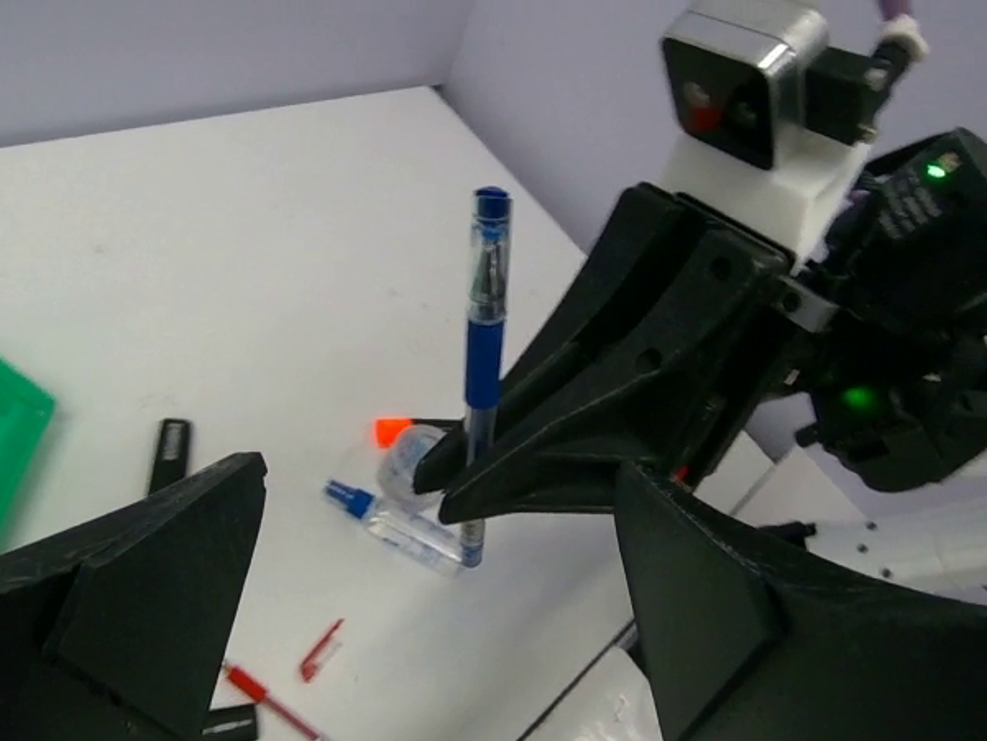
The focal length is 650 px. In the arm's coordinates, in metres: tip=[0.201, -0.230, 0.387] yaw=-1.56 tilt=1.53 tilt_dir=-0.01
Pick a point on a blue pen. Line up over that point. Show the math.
Blue pen: at (491, 212)
Where the gripper would land: (244, 732)
Error right in the image ≈ -0.003 m
Error up in the image ≈ 0.045 m
Image right, in the arm's axes = (cos(yaw), sin(yaw)) = (cos(-1.56), sin(-1.56)) = (0.011, -1.000)
Image up, in the arm's axes = (-sin(yaw), cos(yaw)) = (1.000, 0.011)
Move = error right · image right + error up · image up = -0.003 · (0.011, -1.000) + 0.045 · (1.000, 0.011) = (0.045, 0.003) m
Target = tip + move = (0.201, -0.230) + (0.045, 0.003) = (0.246, -0.227) m
Distance to move = √(0.045² + 0.003²) = 0.045 m
Already lined up (within 0.02 m)? 0.045 ≥ 0.02, so no
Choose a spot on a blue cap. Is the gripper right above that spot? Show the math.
Blue cap: at (353, 500)
Where the gripper would land: (244, 732)
Error right in the image ≈ 0.051 m
Error up in the image ≈ 0.171 m
Image right, in the arm's axes = (cos(yaw), sin(yaw)) = (cos(-1.56), sin(-1.56)) = (0.011, -1.000)
Image up, in the arm's axes = (-sin(yaw), cos(yaw)) = (1.000, 0.011)
Move = error right · image right + error up · image up = 0.051 · (0.011, -1.000) + 0.171 · (1.000, 0.011) = (0.172, -0.049) m
Target = tip + move = (0.201, -0.230) + (0.172, -0.049) = (0.373, -0.279) m
Distance to move = √(0.172² + (-0.049)²) = 0.179 m
Lined up (within 0.02 m)? 0.179 ≥ 0.02, so no
